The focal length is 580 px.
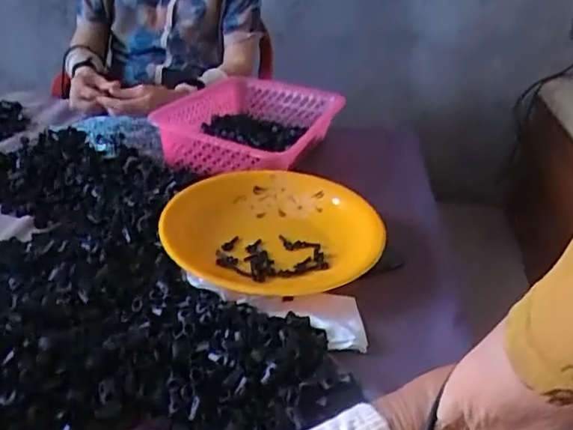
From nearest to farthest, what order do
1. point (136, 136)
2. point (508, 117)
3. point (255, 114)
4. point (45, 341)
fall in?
point (45, 341)
point (136, 136)
point (255, 114)
point (508, 117)

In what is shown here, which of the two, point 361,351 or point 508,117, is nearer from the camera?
point 361,351

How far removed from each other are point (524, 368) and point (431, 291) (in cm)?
34.2

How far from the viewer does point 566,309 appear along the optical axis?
27.2 cm

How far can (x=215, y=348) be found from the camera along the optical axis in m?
0.48

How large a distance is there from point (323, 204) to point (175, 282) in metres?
0.23

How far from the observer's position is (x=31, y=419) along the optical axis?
41.0 cm

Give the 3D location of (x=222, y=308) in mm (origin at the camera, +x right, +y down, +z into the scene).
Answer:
(-59, 85, 527)

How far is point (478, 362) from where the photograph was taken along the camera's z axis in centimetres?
33.1

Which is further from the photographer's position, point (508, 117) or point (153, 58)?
point (508, 117)

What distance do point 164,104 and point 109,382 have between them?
49.6 cm

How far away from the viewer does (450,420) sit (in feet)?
1.10

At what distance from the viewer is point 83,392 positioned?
43.2 centimetres

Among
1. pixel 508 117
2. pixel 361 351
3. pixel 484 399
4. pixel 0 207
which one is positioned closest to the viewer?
pixel 484 399

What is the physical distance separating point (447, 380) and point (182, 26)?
939 mm

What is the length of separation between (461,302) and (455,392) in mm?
304

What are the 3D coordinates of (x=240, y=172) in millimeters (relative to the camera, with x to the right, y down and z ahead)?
(-60, -55, 751)

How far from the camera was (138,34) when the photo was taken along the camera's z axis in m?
1.24

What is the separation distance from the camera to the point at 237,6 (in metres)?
1.16

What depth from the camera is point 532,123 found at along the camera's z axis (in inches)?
66.77

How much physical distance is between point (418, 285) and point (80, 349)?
360mm

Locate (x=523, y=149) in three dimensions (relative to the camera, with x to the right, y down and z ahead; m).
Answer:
(0.691, -0.191, 1.683)

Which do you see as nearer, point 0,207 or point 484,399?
point 484,399
